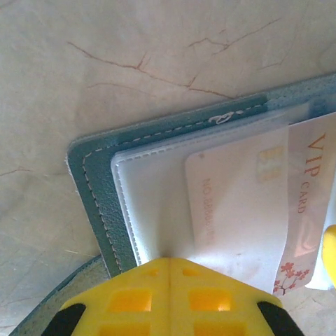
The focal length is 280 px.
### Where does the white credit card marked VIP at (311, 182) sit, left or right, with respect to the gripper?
right

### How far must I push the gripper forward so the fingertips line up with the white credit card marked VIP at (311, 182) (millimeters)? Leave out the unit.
15

